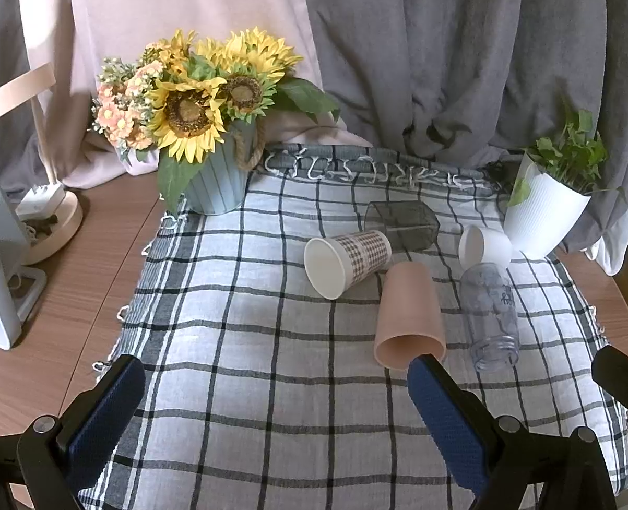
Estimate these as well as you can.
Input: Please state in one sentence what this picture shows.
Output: The picture shows several cups and clear containers lying on a cloth, with plants behind them and dark gripper fingers in the foreground.
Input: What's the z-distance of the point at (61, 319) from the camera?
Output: 325 mm.
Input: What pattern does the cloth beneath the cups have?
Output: It has a checked pattern of dark lines on a pale background.
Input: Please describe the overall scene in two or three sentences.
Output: A fringed cloth is spread over a brown wood-look surface, and a number of drinking vessels lie on their sides upon it. A bucket of flowers and a potted green plant stand towards the back, in front of hanging curtains. Black gripper parts with blue pads extend into view from the bottom of the image.
